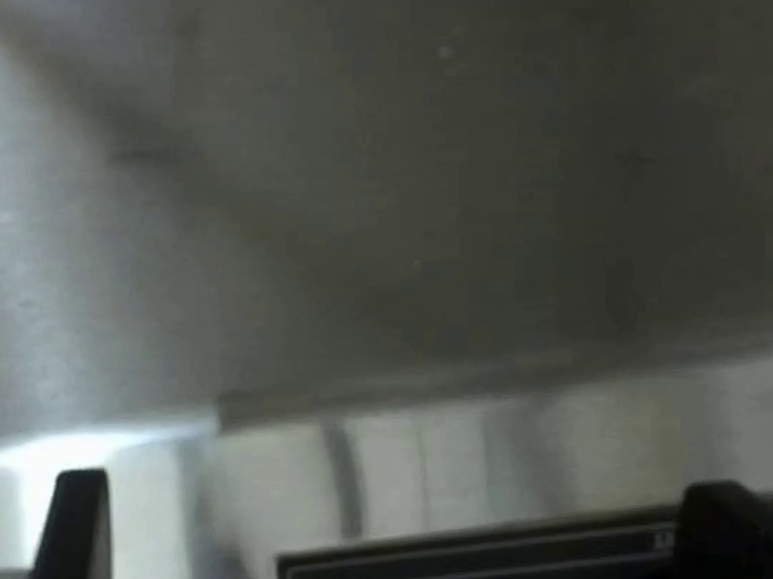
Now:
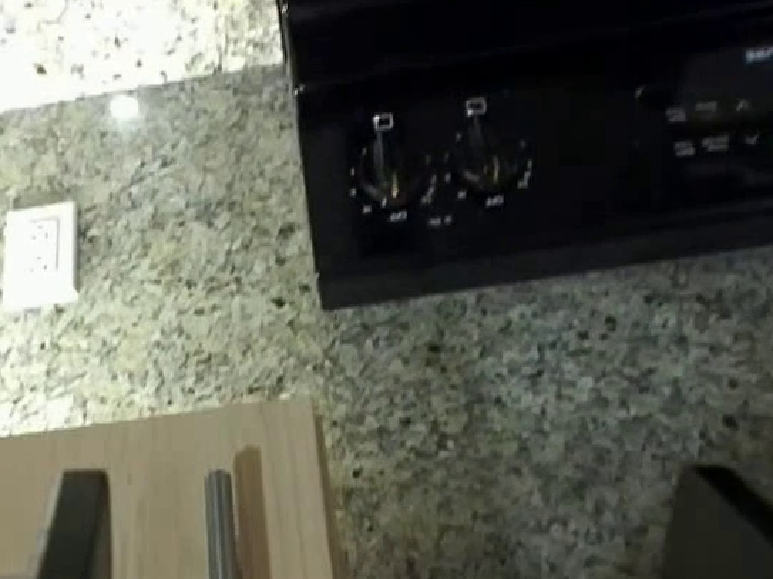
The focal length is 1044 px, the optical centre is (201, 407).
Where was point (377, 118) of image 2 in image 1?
out of view
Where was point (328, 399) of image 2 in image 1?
out of view
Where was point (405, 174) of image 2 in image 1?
out of view
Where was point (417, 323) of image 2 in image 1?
out of view
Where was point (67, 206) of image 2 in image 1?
out of view
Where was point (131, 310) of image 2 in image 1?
out of view
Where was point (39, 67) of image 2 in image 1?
out of view
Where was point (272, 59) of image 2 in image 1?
out of view
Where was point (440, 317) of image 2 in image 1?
out of view
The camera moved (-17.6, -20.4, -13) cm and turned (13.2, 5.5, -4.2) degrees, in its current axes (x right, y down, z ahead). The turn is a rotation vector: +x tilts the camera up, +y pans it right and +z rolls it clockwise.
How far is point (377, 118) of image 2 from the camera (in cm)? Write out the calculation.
In image 1: out of view, so can't triangulate
Depth: about 85.5 cm
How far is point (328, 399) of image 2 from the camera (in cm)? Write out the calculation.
In image 1: out of view, so can't triangulate
Depth: about 85.1 cm
